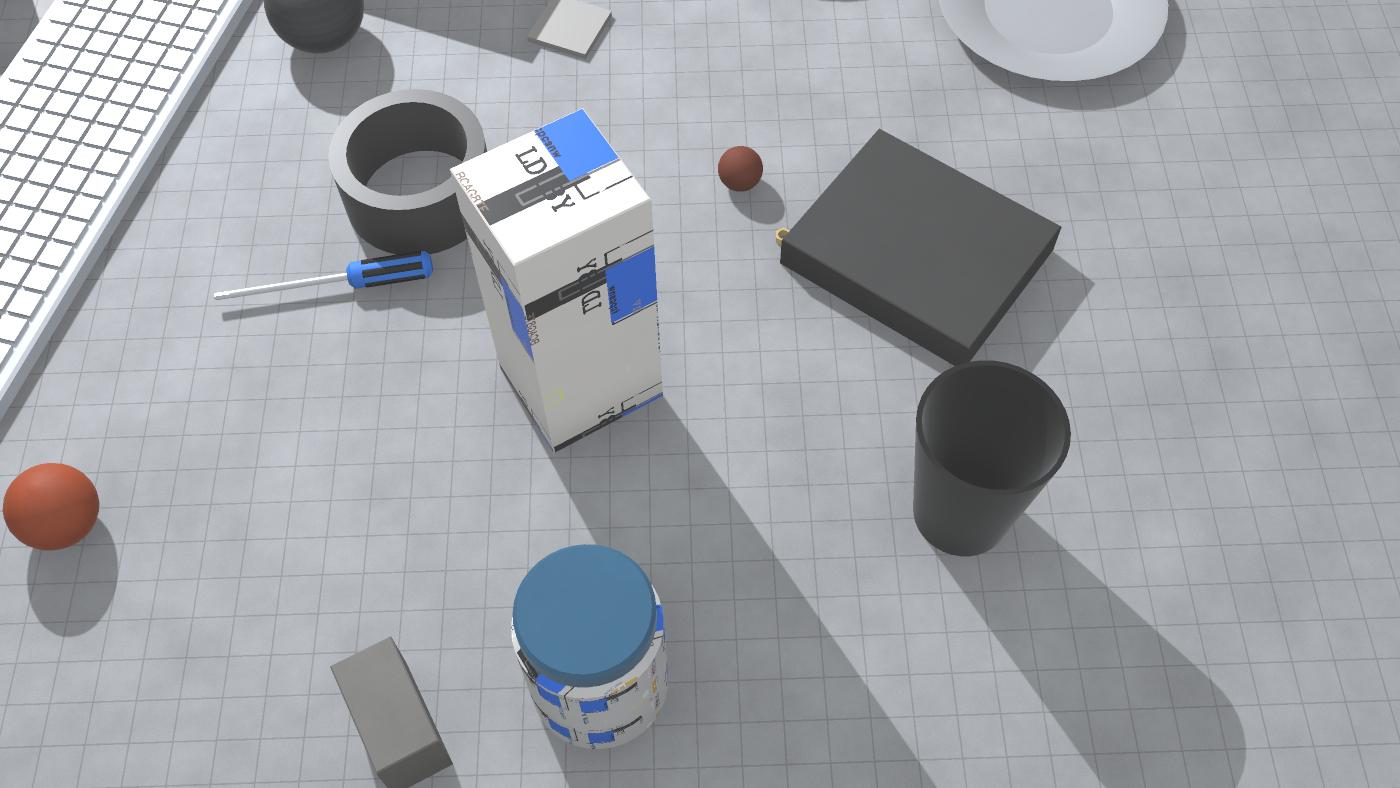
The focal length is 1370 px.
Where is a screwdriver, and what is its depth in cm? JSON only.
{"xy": [356, 274], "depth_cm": 85.5}
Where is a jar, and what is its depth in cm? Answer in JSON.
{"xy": [591, 645], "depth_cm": 63.3}
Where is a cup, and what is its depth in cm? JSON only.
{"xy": [983, 448], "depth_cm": 77.5}
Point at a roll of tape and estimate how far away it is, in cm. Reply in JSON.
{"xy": [393, 138], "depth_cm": 90.7}
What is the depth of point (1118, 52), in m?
0.950
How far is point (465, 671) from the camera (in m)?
0.743
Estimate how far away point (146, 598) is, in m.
0.765
